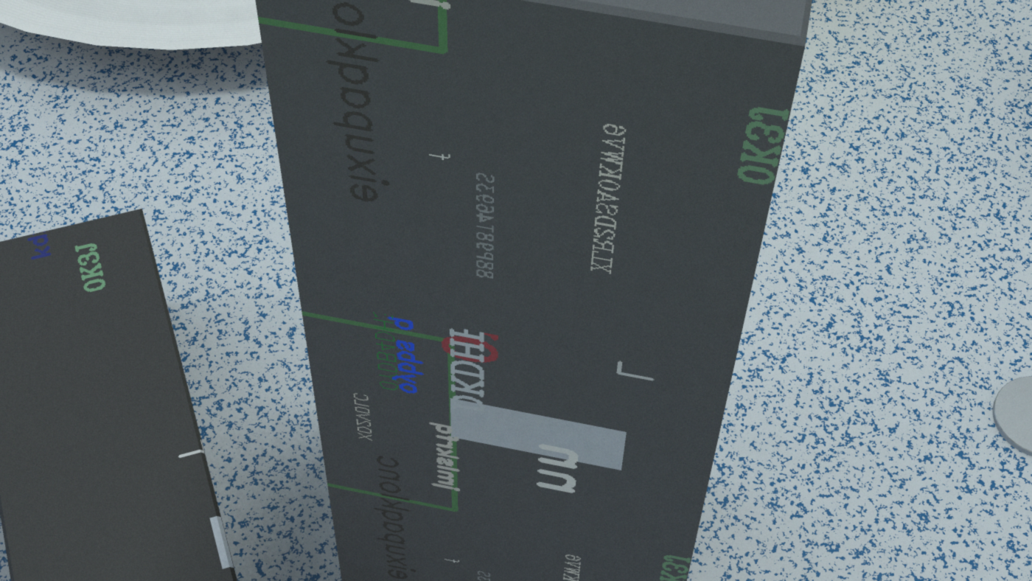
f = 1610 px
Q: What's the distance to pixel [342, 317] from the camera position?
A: 26.5 cm
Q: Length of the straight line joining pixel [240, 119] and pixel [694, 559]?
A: 19.1 cm
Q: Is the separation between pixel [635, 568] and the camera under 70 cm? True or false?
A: true
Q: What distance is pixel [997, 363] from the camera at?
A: 42.7 cm
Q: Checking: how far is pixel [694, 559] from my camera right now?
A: 39.0 cm
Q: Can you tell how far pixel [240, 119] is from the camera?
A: 47.6 cm
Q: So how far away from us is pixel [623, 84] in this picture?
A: 20.9 cm
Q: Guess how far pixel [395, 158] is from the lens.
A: 23.1 cm
